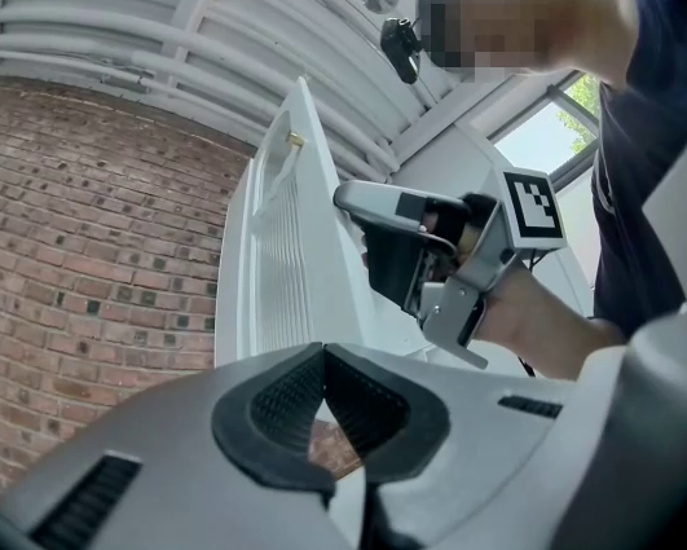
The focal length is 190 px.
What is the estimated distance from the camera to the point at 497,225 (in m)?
0.111

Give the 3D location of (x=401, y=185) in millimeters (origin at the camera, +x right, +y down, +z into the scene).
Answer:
(551, -813, 1666)

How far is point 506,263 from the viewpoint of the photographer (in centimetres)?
10.9

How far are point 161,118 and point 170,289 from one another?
98.4 centimetres

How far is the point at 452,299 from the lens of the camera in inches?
5.33

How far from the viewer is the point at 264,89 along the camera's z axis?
732mm

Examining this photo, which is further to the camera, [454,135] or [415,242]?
[454,135]

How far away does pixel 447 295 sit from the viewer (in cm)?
13.7

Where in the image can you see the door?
(286, 272)

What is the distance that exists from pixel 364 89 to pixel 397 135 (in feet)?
1.908

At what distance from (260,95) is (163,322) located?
3.896 ft

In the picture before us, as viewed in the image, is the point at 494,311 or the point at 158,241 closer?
the point at 494,311

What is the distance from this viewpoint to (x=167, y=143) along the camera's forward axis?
59.3 cm

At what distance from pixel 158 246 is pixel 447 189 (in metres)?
1.783

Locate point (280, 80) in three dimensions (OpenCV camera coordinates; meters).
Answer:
(-0.309, -0.997, 0.687)

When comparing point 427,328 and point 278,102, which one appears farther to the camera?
point 278,102

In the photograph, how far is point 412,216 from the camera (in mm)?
139

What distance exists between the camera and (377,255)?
0.184 meters
